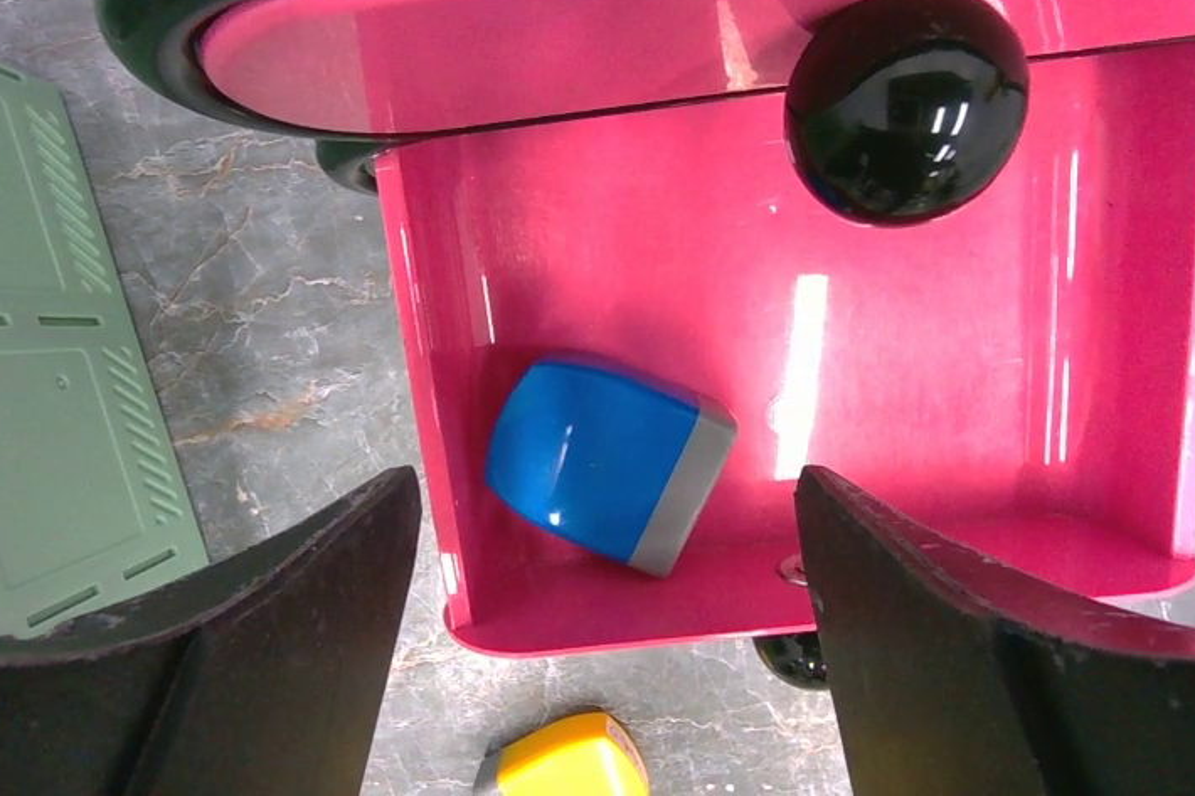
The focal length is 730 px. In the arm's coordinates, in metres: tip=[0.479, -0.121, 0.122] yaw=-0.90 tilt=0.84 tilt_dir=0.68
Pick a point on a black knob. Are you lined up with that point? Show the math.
Black knob: pixel (906, 96)
Spot straight below the gripper: (610, 471)
Error right in the picture ≈ 0.038 m
Error up in the picture ≈ 0.056 m
Picture right, in the arm's axes = (cos(yaw), sin(yaw)) = (cos(-0.90), sin(-0.90)) = (0.622, -0.783)
Picture up, in the arm's axes = (-sin(yaw), cos(yaw)) = (0.783, 0.622)
Move = error right × picture right + error up × picture up = 0.038 × (0.622, -0.783) + 0.056 × (0.783, 0.622) = (0.067, 0.005) m
Target = tip + move = (0.479, -0.121) + (0.067, 0.005) = (0.546, -0.116) m
Distance to move = √(0.067² + 0.005²) = 0.067 m
Lined up (within 0.02 m)? 0.067 ≥ 0.02, so no
